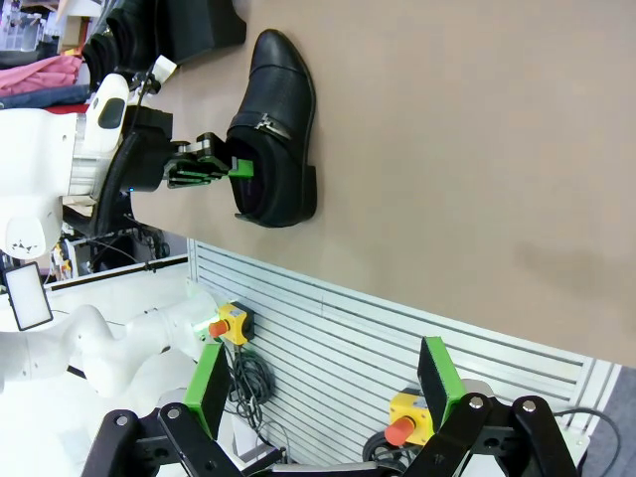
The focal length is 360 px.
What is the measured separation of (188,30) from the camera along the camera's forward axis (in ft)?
1.605

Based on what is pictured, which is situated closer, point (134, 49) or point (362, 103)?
point (362, 103)

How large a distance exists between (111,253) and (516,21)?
3595mm

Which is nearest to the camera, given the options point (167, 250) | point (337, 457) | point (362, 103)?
point (362, 103)

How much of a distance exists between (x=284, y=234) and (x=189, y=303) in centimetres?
51.3

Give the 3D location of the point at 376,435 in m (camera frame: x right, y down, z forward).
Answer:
(0.111, 0.375, 0.630)

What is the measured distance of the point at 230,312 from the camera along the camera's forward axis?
2.745 feet

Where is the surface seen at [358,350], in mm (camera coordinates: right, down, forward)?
(73, 199, 652)

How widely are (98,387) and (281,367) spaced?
43.9 cm

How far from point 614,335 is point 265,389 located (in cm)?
77.3

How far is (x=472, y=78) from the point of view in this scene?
0.307 meters

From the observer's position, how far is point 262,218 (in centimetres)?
42.9

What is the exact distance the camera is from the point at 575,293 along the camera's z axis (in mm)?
279

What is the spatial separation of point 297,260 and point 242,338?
40.6 cm

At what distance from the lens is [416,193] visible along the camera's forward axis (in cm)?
37.6

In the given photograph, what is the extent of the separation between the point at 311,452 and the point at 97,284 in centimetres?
82.2

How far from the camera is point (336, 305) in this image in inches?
26.33

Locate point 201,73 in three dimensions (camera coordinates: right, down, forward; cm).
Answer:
(-22.1, -31.9, 59.9)

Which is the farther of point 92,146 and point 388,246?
point 388,246

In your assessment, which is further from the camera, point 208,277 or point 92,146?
point 208,277

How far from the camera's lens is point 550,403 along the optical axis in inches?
16.42

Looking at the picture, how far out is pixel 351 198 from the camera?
0.435 meters

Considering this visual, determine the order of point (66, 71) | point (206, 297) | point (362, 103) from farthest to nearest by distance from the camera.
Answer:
1. point (66, 71)
2. point (206, 297)
3. point (362, 103)
